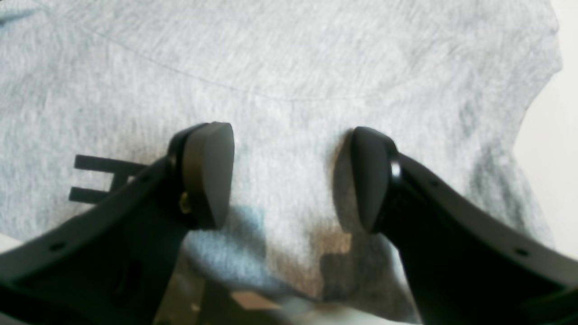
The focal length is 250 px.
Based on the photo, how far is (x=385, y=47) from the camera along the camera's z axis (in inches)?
5.28

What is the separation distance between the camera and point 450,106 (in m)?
0.131

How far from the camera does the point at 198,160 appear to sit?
0.253ft

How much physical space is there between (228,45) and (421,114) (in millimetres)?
109

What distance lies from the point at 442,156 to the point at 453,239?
0.082 metres

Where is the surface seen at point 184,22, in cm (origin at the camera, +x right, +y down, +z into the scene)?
(-5.6, -7.4, 13.1)

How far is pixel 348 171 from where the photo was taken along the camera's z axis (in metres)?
0.130

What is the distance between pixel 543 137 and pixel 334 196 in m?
0.123

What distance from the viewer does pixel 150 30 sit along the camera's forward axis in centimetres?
12.8

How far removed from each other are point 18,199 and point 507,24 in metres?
0.269

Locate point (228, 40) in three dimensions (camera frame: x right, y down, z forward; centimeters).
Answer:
(-3.3, -6.6, 13.2)

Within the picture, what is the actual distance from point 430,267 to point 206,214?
72mm

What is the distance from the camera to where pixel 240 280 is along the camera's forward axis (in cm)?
12.4

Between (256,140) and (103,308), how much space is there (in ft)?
0.290

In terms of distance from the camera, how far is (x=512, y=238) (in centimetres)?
5.6

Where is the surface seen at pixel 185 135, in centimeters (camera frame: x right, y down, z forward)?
(-3.6, -0.9, 8.5)

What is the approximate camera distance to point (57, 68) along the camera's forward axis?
0.124 metres

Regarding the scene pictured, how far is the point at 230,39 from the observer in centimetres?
13.2
